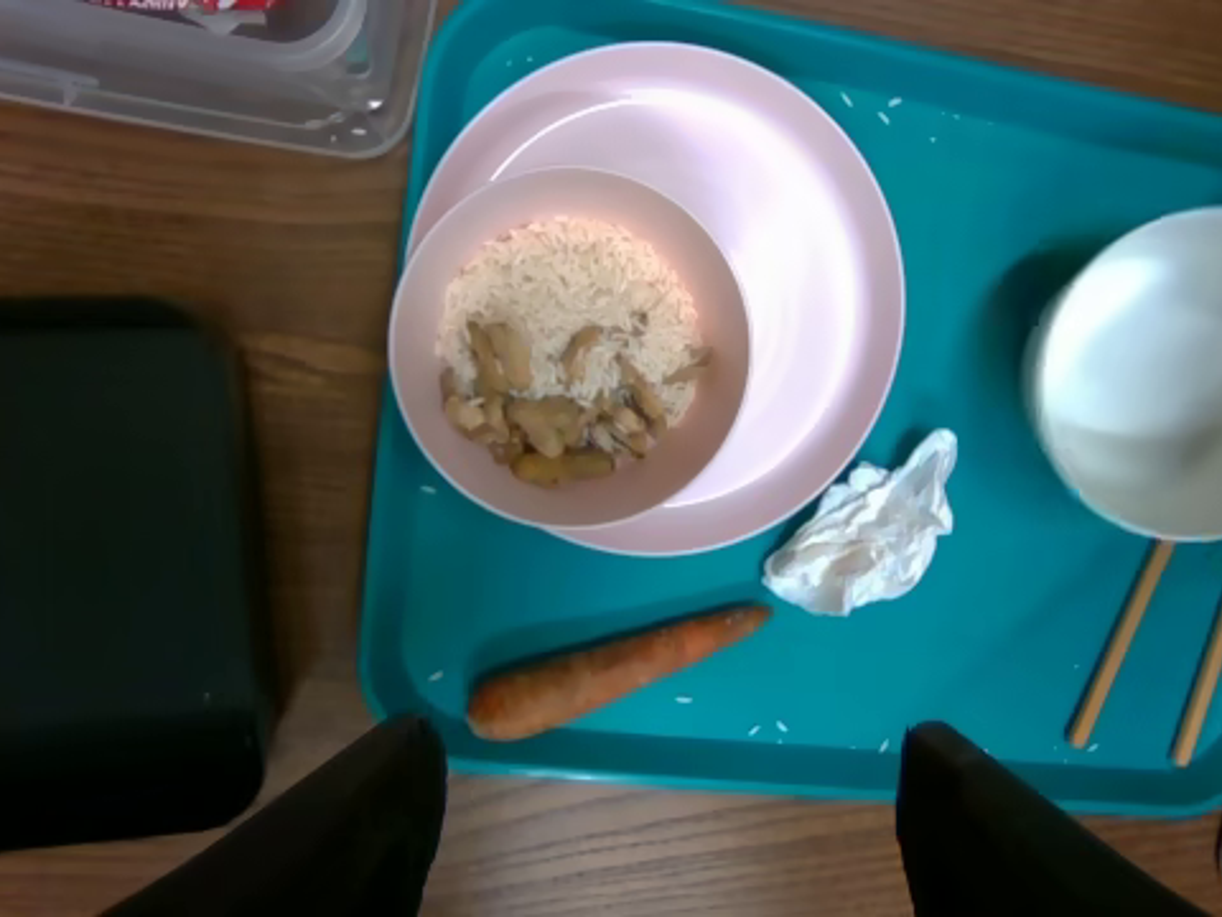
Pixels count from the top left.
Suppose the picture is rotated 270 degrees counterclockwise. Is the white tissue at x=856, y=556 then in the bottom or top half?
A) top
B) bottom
B
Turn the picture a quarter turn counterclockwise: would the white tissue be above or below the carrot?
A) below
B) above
B
